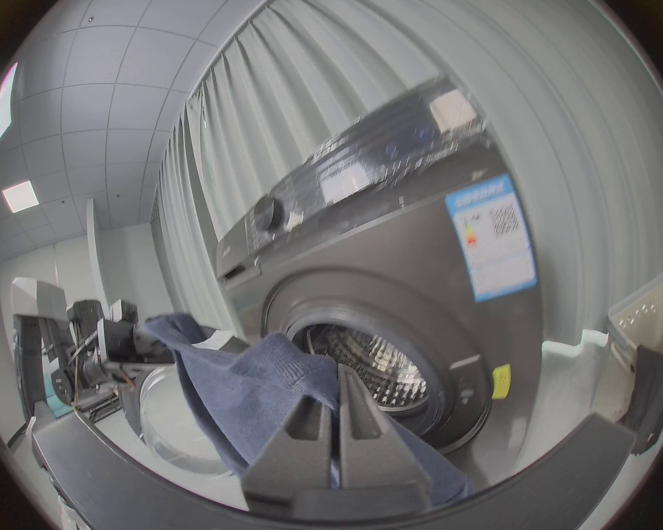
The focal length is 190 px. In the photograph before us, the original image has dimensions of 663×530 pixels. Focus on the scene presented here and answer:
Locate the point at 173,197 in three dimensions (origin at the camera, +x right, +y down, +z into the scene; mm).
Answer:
(-1715, -741, 1605)

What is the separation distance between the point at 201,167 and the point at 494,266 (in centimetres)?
182.5

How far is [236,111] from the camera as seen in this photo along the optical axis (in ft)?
3.29

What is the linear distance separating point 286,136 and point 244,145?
365 mm

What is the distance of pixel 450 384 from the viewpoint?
0.655 ft

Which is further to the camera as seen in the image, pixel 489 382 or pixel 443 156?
pixel 489 382

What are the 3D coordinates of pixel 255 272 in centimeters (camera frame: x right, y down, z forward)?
(-14.5, 1.3, 34.3)

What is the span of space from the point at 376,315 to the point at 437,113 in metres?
0.24

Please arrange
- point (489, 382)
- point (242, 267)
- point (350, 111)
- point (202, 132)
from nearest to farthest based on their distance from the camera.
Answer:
point (489, 382) → point (242, 267) → point (350, 111) → point (202, 132)

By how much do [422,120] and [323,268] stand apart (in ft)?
0.69

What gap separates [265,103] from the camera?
88.3 cm

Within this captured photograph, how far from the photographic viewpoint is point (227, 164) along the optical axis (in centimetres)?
113.5

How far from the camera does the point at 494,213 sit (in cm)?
13.6

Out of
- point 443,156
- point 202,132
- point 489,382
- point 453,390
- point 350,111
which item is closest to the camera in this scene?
point 443,156

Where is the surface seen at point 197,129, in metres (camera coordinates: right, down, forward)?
(-1.187, -1.203, 1.218)

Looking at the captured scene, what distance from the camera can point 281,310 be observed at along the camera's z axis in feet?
1.15

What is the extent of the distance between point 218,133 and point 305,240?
157.3cm

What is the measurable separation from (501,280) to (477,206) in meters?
0.07

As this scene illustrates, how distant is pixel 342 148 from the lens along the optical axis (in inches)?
7.93

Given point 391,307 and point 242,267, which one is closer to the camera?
point 391,307

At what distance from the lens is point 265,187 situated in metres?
1.01

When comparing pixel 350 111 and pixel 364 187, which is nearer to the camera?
pixel 364 187

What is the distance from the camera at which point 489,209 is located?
0.452ft
